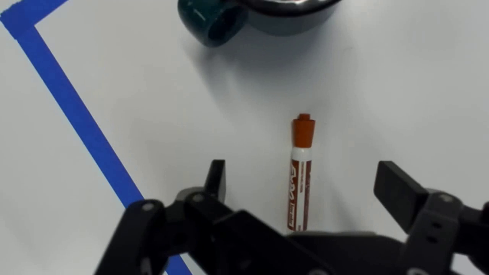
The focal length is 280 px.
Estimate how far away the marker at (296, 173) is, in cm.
25.1
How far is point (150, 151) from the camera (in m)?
0.270
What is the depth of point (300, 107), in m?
0.245
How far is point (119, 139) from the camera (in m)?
0.271
